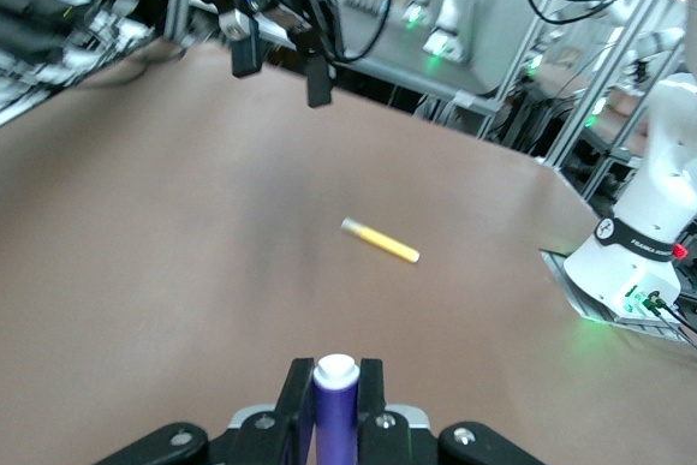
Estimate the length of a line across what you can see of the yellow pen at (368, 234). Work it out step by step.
Real span ≈ 13.7 cm
Opposite edges: (342, 221), (418, 259)
Span in pixels = sqrt((418 - 342)^2 + (259 - 221)^2) = 85 px
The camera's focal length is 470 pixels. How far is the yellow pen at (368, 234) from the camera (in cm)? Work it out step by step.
Depth = focal length * real span / span in pixels = 470 * 13.7 / 85 = 75.8 cm
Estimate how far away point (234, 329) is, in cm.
50.7
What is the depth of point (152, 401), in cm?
40.8
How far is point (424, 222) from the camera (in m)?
0.862
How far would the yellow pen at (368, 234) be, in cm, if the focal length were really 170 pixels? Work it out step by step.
Depth = focal length * real span / span in pixels = 170 * 13.7 / 85 = 27.4 cm
